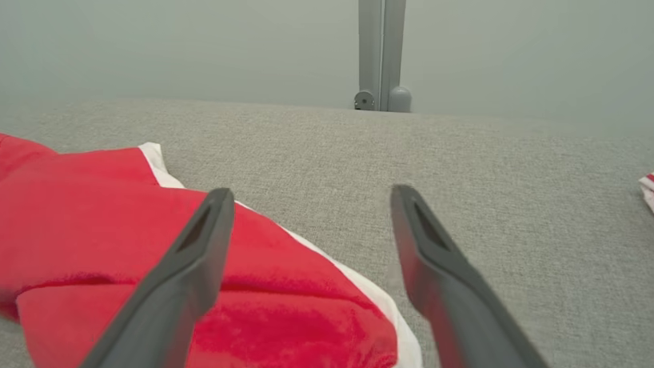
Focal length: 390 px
Input: How far into the scene is point (x=522, y=294), counting from the camera? Answer in cm.
Output: 21 cm.
Input: How far into the scene is point (x=533, y=322), counting from the camera? Answer in cm.
Output: 20 cm.
Input: How far into the scene is point (x=35, y=90), counting from the camera? Answer in cm.
Output: 86 cm.
Input: How far into the scene is point (x=624, y=298), counting from the camera? Answer in cm.
Output: 21 cm.
